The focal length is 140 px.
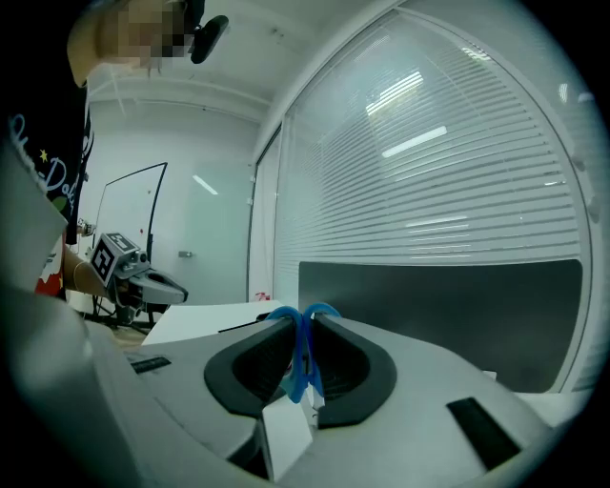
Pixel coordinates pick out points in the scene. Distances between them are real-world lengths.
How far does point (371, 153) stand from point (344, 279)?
16.08 inches

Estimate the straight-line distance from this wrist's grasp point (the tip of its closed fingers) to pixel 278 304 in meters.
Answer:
0.74

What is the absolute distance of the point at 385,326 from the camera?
28.9cm

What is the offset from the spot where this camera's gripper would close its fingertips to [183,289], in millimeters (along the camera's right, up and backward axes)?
(-219, -32, -105)

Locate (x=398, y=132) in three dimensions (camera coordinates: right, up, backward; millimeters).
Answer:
(270, 321, -313)

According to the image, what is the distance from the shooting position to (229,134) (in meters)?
1.68

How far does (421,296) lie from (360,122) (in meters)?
0.60

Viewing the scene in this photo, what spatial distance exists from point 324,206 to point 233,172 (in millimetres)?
1709

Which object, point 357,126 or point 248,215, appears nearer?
point 357,126

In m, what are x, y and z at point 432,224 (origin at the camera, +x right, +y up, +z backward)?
(0.280, 0.042, -0.257)

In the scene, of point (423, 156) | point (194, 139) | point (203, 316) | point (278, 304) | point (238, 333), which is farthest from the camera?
point (194, 139)

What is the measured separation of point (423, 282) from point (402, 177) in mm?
264

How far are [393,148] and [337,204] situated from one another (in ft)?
0.87

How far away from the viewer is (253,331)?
7.7cm

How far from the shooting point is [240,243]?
5.487 feet

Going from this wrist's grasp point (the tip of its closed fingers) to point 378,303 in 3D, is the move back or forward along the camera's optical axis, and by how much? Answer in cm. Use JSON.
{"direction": "forward", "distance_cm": 20.5}

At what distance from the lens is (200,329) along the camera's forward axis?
0.39 metres

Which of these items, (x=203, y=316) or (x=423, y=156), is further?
(x=203, y=316)

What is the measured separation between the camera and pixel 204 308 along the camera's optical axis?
0.59 meters

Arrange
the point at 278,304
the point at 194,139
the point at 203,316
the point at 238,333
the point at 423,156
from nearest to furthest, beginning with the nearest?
1. the point at 238,333
2. the point at 423,156
3. the point at 203,316
4. the point at 278,304
5. the point at 194,139

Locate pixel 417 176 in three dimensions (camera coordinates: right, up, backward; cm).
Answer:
(27.5, 16.4, -28.2)

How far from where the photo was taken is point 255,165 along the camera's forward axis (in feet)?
5.92

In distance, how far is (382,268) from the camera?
0.31 metres

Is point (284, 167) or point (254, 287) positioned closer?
point (284, 167)

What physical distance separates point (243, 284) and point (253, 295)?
187 millimetres

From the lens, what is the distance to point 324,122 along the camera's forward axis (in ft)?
2.04

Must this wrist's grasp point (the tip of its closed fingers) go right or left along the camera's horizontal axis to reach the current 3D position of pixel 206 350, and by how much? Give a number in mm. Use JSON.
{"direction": "left", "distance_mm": 38}
